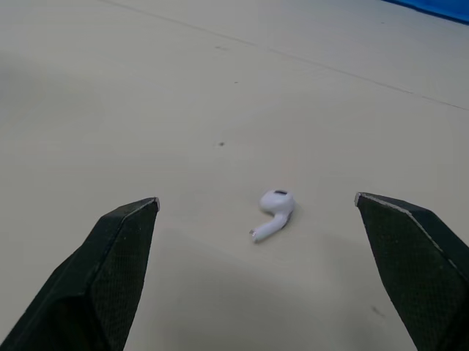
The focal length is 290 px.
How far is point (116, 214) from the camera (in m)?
0.08
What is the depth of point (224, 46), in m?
0.27
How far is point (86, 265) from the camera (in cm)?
6.0
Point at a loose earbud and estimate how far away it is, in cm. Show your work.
Position in the image: (273, 213)
Edges: (266, 238), (281, 190)
Size in pixels = √((281 - 266)² + (238 - 190)²) = 50 px
Physical size ≈ 2.6 cm
Depth = focal length · physical size / size in pixels = 290 · 2.6 / 50 = 15.1 cm
